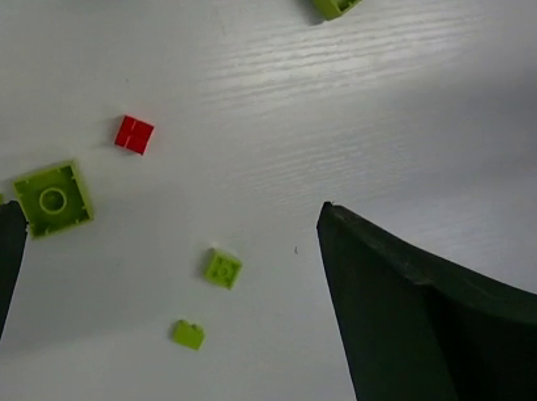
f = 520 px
Does the TCP fall short of the tiny red lego after 0.04 m along its heading?
[A] Yes [B] No
Answer: [A]
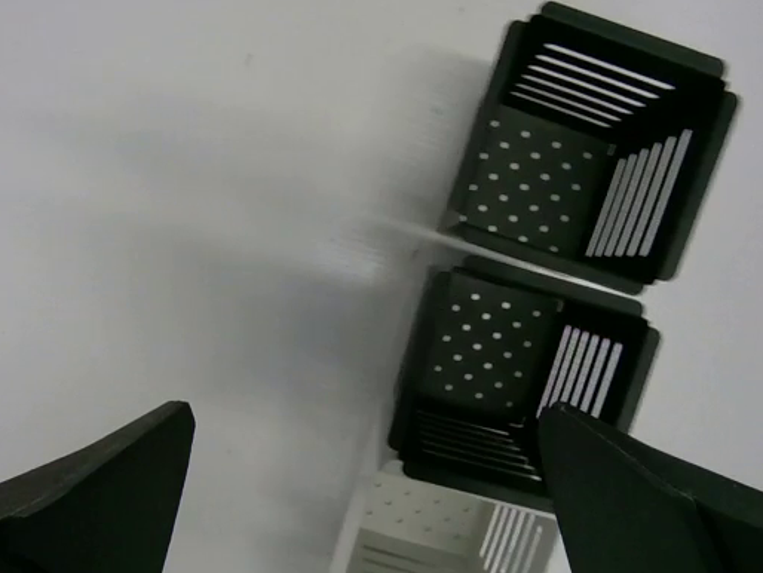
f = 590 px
Does the TCP fall short of the black bin @ (598,131) after 0.32 m along its heading?
[A] Yes [B] No
Answer: [B]
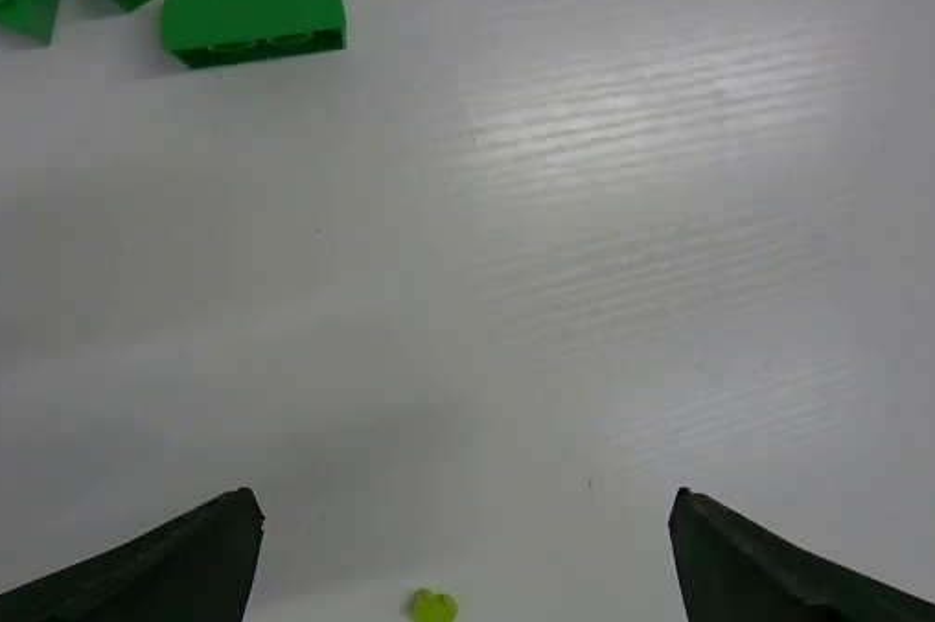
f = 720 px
Does the TCP fall short of the lego @ (219,21) after 0.073 m along its heading?
[A] No [B] Yes
Answer: [B]
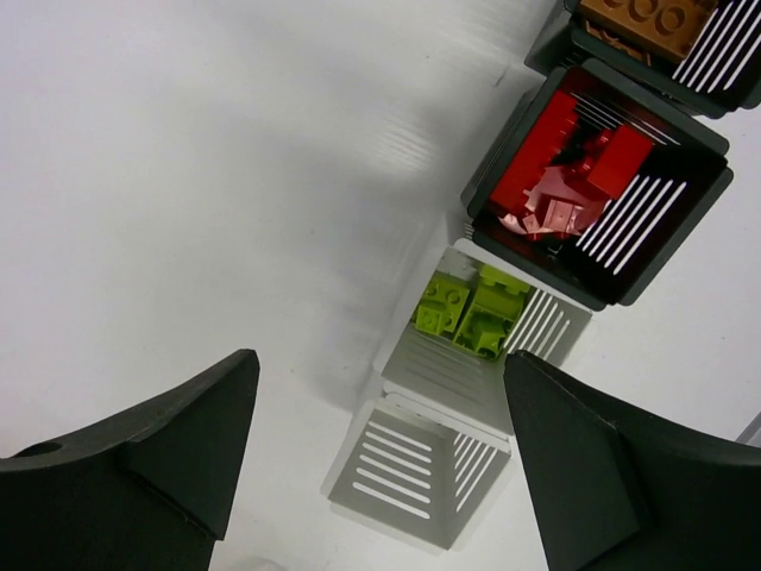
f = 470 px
Does the TCP fall short of the lego @ (436,315) after 0.18 m along its heading?
[A] Yes [B] No
Answer: [B]
